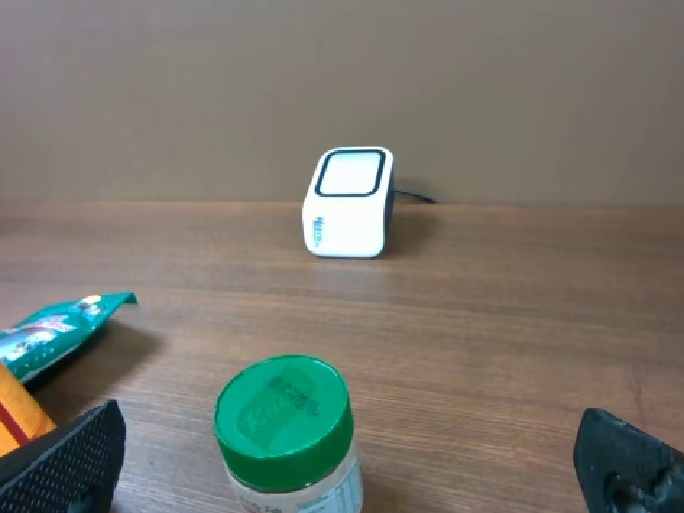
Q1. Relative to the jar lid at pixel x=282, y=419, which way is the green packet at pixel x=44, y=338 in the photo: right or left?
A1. left

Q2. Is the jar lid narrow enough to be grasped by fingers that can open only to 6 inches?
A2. yep

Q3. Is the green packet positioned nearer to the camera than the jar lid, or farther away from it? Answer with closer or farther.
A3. farther

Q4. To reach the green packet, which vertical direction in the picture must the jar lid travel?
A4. up

